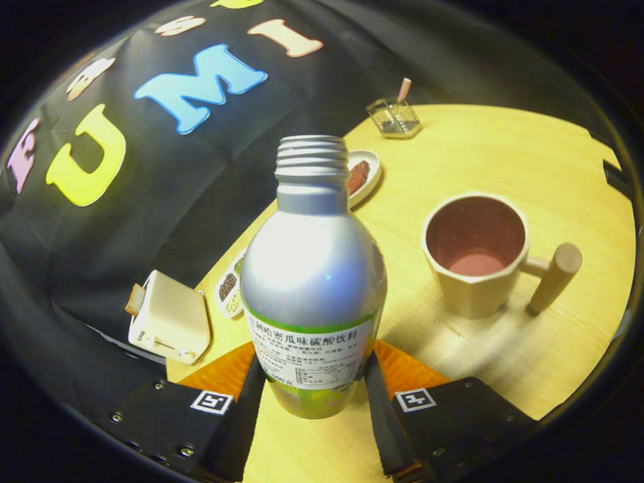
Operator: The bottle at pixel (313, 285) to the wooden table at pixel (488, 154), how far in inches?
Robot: It's about 17.1 inches.
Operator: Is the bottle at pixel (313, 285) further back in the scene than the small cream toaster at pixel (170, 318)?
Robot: nope
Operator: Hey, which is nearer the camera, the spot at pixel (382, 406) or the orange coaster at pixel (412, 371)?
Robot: The spot at pixel (382, 406), it seems.
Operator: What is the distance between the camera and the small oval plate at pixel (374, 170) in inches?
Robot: 15.8 inches from the camera.
